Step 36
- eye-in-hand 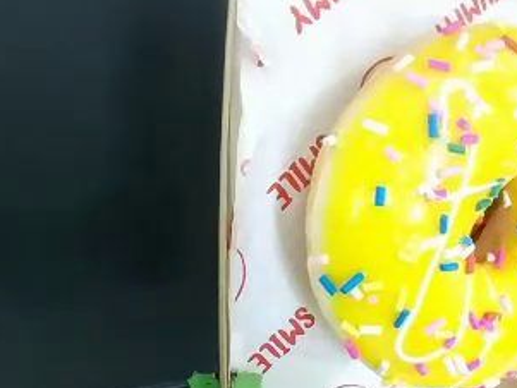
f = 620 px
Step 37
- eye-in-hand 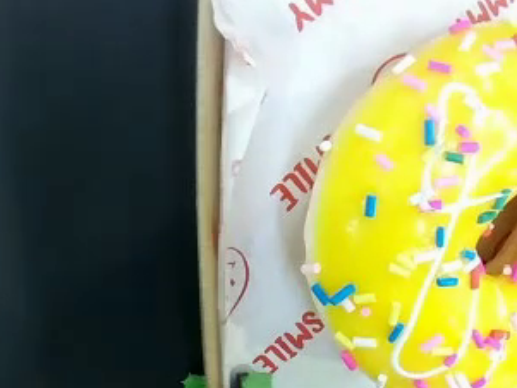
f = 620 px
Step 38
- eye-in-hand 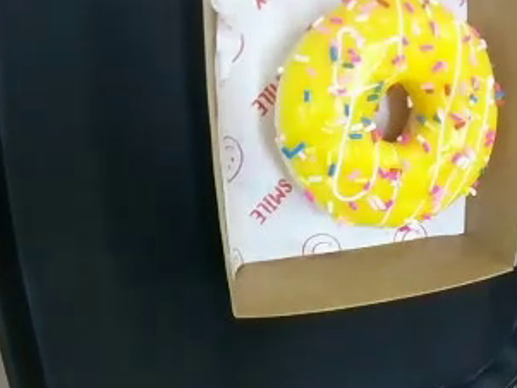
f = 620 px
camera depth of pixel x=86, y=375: 0.257 meters
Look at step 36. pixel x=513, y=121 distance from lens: 0.119 meters
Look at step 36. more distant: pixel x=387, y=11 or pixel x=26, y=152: Pixel x=26, y=152
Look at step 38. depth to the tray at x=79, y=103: 0.233 meters
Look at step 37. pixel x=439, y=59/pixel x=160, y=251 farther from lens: Pixel x=160, y=251
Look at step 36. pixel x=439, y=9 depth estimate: 0.143 meters
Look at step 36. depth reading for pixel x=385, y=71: 0.125 meters
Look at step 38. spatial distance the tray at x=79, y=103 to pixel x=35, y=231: 0.054 meters
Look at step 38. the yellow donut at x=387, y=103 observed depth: 0.250 meters
